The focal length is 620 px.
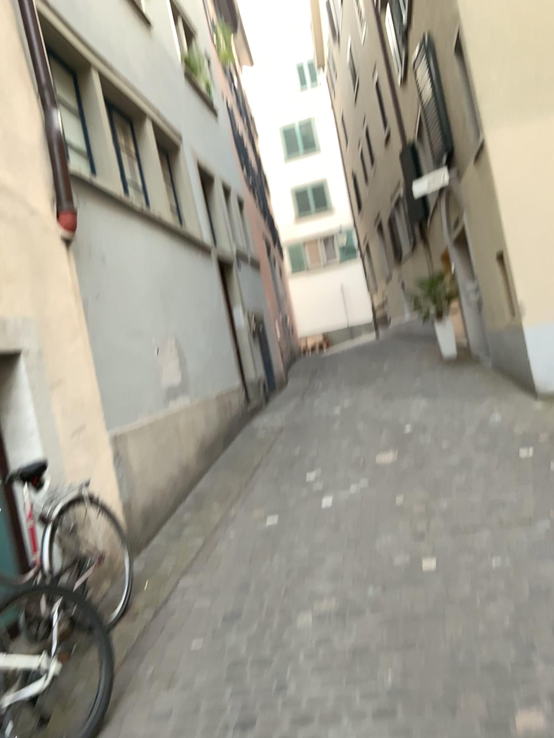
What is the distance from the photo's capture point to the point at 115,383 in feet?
14.3

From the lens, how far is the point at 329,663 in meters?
2.51

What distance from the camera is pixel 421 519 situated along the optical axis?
3.83 meters

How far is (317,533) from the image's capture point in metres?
3.95

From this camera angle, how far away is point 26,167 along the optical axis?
3.48m

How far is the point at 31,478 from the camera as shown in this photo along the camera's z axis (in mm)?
3004

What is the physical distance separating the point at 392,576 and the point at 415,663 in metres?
0.76

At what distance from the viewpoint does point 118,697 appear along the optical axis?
2.56 metres

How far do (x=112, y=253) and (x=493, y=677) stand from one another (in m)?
3.77

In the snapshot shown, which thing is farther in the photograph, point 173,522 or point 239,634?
point 173,522

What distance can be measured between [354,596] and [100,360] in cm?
229

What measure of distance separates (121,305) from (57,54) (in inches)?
71.4

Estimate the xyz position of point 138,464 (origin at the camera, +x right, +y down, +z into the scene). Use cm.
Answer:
(-101, 71, 451)

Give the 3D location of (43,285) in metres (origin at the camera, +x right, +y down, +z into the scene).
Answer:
(-1.34, -0.46, 3.54)

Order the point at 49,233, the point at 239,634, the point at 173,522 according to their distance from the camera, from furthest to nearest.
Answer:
the point at 173,522 → the point at 49,233 → the point at 239,634

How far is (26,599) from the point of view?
89.5 inches

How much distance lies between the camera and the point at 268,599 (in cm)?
316

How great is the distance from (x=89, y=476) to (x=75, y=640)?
98 cm

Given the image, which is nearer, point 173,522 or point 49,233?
point 49,233

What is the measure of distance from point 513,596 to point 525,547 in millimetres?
513

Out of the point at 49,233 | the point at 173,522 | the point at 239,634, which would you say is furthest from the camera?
the point at 173,522

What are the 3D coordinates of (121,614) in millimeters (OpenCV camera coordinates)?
(-809, 1276, 3201)
